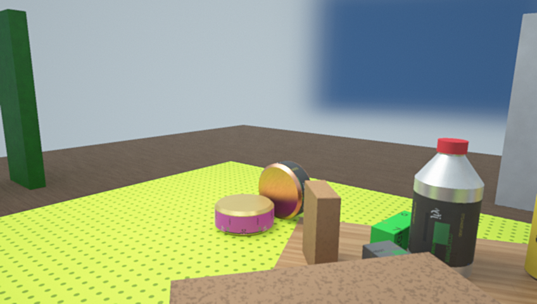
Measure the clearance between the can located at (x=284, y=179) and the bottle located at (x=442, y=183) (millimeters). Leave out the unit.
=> 146
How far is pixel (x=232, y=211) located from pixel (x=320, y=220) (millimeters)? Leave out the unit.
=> 151
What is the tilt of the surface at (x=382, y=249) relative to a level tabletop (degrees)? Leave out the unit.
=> 0
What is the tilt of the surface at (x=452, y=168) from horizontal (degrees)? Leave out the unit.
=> 54
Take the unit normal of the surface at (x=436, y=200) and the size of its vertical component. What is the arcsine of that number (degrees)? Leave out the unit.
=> 1
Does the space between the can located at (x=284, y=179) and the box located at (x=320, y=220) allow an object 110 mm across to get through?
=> no
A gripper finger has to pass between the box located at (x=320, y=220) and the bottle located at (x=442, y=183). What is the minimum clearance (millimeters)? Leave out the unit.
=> 93
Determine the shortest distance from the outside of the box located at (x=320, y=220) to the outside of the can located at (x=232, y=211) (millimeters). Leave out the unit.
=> 68
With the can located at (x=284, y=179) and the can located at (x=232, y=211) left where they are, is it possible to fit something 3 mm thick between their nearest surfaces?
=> yes
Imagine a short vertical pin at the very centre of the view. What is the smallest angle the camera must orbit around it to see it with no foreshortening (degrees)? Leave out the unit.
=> 12
